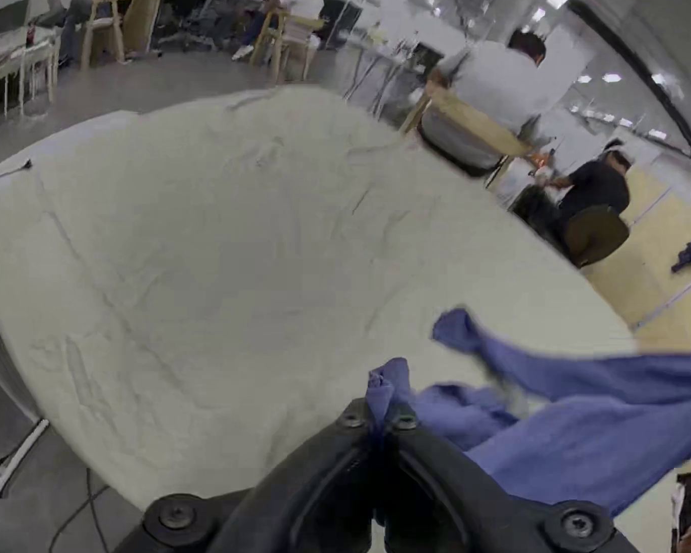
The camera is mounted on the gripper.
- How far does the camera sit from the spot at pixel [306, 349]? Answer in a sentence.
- Measured from the camera, the spot at pixel [306, 349] is 31.8 centimetres away.
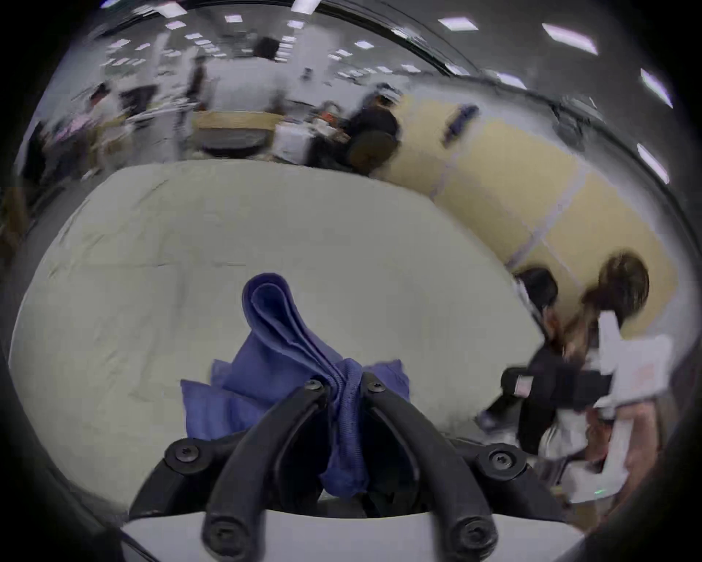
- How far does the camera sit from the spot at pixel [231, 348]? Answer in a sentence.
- Measured from the camera, the spot at pixel [231, 348] is 29.2 centimetres away.
